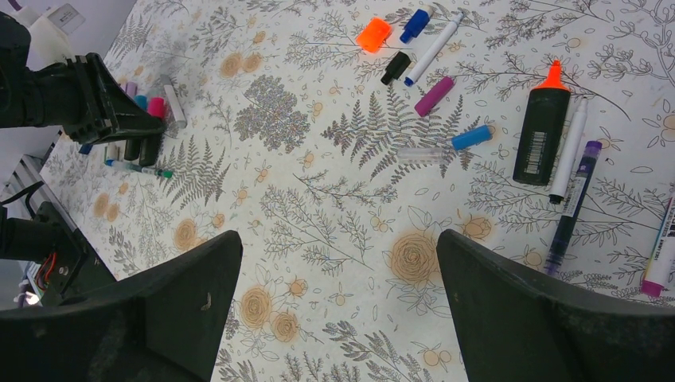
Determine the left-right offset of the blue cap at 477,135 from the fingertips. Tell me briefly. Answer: Something like 0.113 m to the right.
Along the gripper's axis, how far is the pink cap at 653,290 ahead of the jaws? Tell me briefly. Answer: 0.008 m from the fingertips.
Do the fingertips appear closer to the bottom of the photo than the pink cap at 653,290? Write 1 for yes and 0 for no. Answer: 0.
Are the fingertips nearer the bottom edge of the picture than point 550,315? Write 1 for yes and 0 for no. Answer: 0.
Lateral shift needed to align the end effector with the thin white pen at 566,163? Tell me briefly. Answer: Probably 0.163 m to the right.
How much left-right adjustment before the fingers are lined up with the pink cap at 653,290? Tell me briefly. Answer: Estimate: 0.192 m to the right.
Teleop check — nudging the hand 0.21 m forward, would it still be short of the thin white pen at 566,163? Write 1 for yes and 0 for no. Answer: 0
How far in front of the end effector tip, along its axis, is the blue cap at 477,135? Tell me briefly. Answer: The blue cap at 477,135: 0.137 m.
